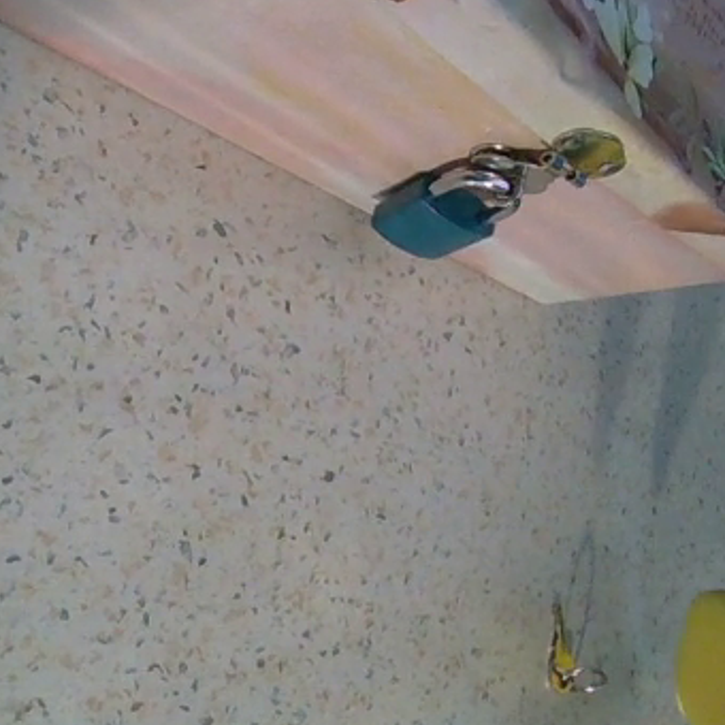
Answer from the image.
Prompt: Within the frame, could more equal-width items be lined up side by side to the right of the key located at (564,651) than to its left? Return JSON.
Response: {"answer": "no"}

Prompt: Which side of the key located at (564,651) needs a block so the padlock can't slide sideways into it, right or left, from the camera's view? Return JSON.
Response: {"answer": "left"}

Prompt: To close the horizontal gap between the padlock and the gripper by moving only the gripper, should it be shifted right or left? Return JSON.
Response: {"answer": "right"}

